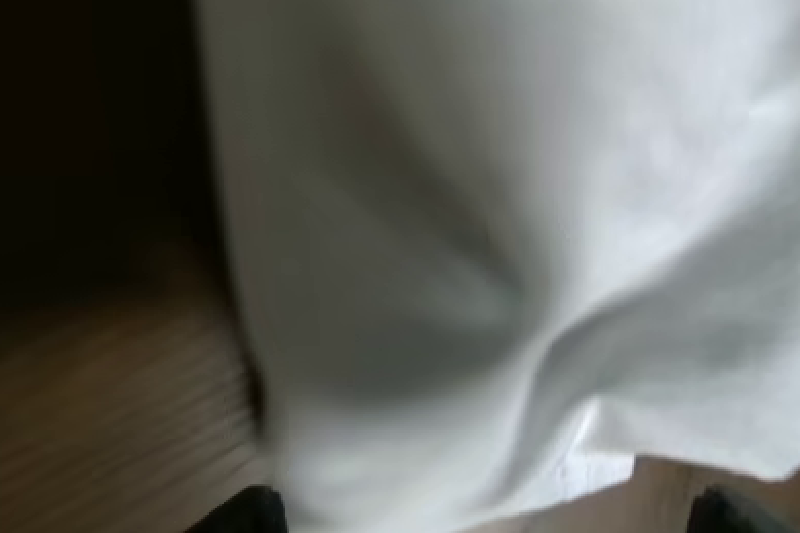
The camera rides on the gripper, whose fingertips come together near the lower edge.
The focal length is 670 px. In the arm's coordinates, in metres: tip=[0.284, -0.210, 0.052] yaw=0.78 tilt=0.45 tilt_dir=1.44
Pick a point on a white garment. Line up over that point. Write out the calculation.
White garment: at (643, 218)
Where the gripper would land: (432, 442)
Offset right in the picture ≈ 0.044 m
Offset up in the picture ≈ 0.039 m
Picture right, in the arm's axes = (cos(yaw), sin(yaw)) = (cos(0.78), sin(0.78)) = (0.711, 0.703)
Picture up, in the arm's axes = (-sin(yaw), cos(yaw)) = (-0.703, 0.711)
Move = offset right × picture right + offset up × picture up = 0.044 × (0.711, 0.703) + 0.039 × (-0.703, 0.711) = (0.004, 0.059) m
Target = tip + move = (0.284, -0.210) + (0.004, 0.059) = (0.288, -0.151) m
Distance to move = √(0.004² + 0.059²) = 0.059 m
Lined up already (within 0.02 m)? 0.059 ≥ 0.02, so no
